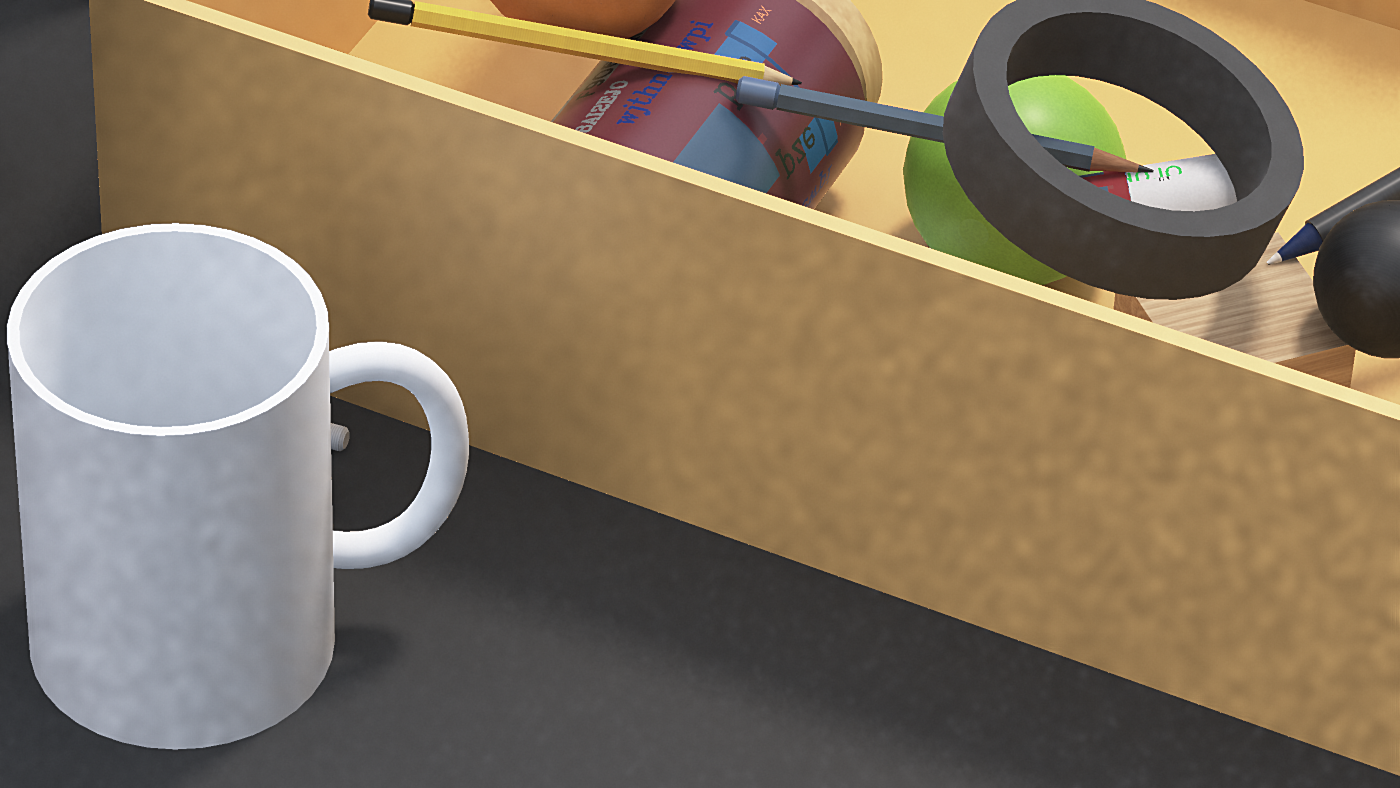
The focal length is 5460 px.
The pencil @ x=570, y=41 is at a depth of 150 cm.
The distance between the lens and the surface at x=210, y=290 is 142 cm.
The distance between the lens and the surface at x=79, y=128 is 161 cm.
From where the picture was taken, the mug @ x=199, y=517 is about 137 cm away.
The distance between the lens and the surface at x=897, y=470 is 145 cm.
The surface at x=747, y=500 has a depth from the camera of 148 cm.
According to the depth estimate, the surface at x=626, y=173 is 142 cm from the camera.
